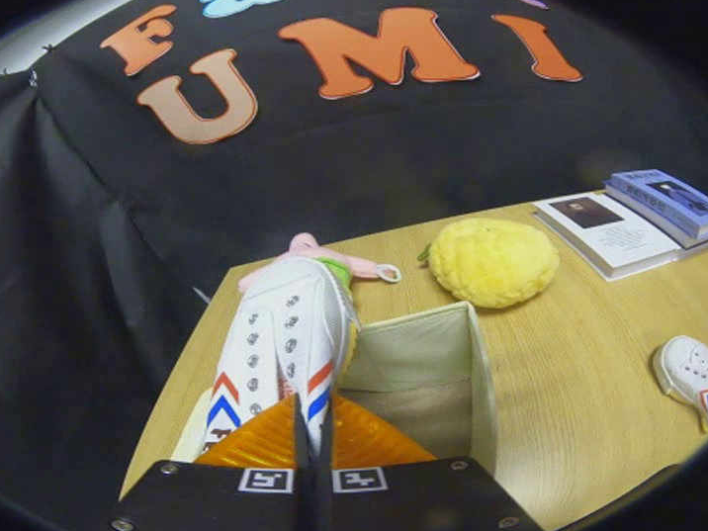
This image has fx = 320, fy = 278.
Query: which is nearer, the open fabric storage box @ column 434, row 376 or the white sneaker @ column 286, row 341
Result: the white sneaker
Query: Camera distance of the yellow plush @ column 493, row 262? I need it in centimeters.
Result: about 35.3 cm
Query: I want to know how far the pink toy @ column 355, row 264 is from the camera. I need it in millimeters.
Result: about 539 mm
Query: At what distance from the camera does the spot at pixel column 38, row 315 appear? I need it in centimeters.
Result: about 49.9 cm
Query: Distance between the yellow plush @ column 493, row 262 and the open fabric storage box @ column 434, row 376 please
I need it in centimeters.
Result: about 16.3 cm
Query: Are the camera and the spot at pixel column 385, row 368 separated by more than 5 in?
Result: yes
